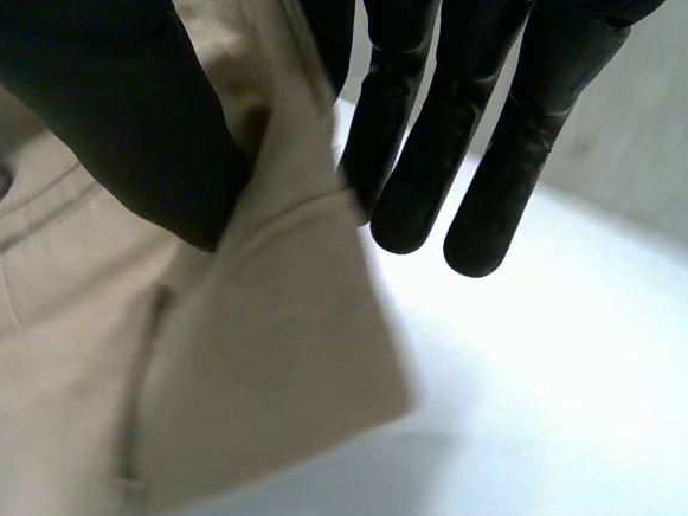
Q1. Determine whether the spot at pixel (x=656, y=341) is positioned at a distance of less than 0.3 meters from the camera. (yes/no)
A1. no

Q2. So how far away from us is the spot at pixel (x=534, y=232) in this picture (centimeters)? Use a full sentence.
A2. Along the camera's viewing axis, the spot at pixel (x=534, y=232) is 49.2 centimeters out.

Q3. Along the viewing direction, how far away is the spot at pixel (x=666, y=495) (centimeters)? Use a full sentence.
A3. In this image, the depth of the spot at pixel (x=666, y=495) is roughly 24.8 centimeters.

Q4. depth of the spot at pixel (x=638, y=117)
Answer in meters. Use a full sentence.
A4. The z-distance from the camera to the spot at pixel (x=638, y=117) is 0.572 meters.

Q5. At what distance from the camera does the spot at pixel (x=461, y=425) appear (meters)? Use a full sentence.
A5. The camera is separated from the spot at pixel (x=461, y=425) by 0.252 meters.

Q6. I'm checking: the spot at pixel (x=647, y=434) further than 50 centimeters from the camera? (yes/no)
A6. no

